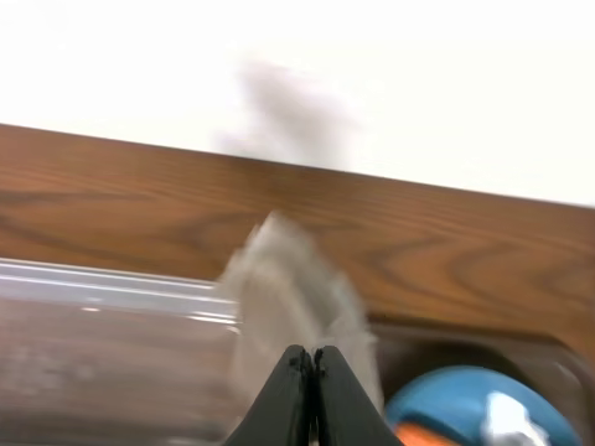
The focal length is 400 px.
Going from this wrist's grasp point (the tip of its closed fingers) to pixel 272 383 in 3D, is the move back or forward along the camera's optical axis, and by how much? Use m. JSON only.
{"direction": "back", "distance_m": 0.020}

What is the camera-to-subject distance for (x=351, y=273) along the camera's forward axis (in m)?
0.420

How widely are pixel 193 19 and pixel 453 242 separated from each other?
343mm

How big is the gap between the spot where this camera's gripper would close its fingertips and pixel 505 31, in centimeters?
28.6

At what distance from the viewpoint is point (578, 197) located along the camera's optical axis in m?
0.474

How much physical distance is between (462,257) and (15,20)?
463mm

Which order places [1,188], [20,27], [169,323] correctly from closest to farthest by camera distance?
[20,27] → [169,323] → [1,188]

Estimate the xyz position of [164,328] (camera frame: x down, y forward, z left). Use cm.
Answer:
(9.8, 37.4, 12.3)

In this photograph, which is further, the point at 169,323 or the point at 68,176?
the point at 68,176

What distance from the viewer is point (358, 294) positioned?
412 mm

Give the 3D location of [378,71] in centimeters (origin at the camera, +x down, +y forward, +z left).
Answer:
(-12.2, 32.1, -6.5)

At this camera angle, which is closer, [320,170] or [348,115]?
[348,115]

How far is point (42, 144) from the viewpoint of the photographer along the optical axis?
43.4cm

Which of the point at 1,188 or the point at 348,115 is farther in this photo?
the point at 1,188

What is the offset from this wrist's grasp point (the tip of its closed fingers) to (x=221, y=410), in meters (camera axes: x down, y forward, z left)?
(0.131, 0.258, 0.068)

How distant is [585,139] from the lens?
374 millimetres

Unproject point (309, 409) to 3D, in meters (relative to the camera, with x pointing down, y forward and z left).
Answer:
(0.032, 0.070, -0.002)

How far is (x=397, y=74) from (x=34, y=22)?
281 millimetres

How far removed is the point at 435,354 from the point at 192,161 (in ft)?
1.074

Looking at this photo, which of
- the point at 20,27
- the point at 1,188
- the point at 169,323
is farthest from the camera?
the point at 1,188

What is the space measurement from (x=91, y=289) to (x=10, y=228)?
106 mm

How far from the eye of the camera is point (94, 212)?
0.413 metres

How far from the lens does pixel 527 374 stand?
399 millimetres

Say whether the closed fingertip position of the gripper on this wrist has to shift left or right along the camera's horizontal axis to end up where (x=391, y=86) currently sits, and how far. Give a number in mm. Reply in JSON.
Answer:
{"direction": "right", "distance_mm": 77}

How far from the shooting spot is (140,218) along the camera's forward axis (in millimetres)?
416

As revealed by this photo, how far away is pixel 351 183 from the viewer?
1.523ft

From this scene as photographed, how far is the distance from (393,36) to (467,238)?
0.853 ft
